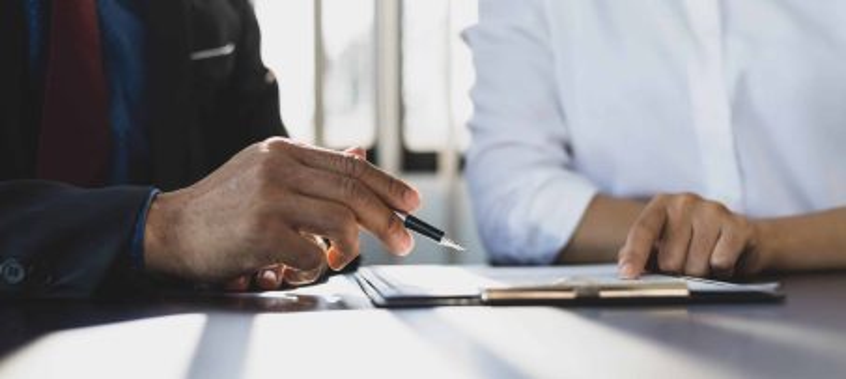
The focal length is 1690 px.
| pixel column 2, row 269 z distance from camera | 95.4 centimeters |
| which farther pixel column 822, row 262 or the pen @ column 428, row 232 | pixel column 822, row 262 |
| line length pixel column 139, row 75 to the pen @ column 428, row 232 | 37.4 centimeters |
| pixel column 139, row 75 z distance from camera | 126.8 centimeters |
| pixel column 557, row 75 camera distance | 142.8 centimeters |
